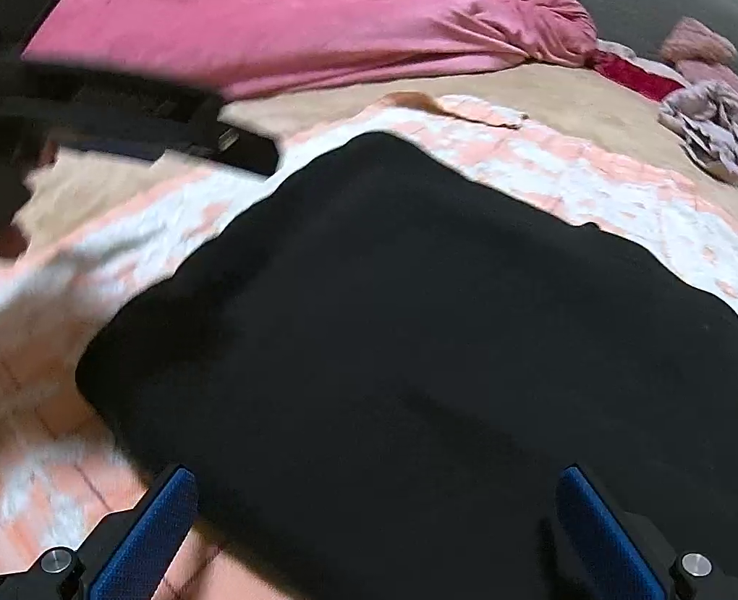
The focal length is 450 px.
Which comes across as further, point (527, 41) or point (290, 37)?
point (527, 41)

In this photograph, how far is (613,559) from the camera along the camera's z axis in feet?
0.236

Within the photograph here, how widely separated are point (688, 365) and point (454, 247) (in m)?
0.131

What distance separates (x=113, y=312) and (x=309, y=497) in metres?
0.145

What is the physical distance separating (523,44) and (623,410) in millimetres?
1129

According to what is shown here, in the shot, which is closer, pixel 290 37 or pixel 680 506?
pixel 680 506

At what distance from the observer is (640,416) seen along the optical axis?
0.512ft

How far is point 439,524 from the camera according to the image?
0.119m

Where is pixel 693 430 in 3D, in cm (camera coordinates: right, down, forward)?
(14.3, 5.3, 15.1)

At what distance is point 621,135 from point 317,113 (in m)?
0.495

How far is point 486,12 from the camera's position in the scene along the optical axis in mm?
844

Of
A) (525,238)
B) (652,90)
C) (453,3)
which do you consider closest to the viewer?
(525,238)

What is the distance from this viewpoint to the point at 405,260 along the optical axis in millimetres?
200

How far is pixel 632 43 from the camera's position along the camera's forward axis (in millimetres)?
1327

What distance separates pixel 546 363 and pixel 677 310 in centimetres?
9.2

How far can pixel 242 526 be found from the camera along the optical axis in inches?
4.74

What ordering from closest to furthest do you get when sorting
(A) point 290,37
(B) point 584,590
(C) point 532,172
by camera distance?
(B) point 584,590, (C) point 532,172, (A) point 290,37

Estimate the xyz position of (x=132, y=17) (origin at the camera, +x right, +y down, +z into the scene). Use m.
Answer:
(-0.309, -0.386, 0.443)

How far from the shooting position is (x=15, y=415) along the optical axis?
0.466ft

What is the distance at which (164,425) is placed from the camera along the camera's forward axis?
137 mm

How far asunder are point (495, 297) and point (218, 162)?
12.7 centimetres

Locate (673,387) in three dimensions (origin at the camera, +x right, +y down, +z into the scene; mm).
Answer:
(142, 37, 169)
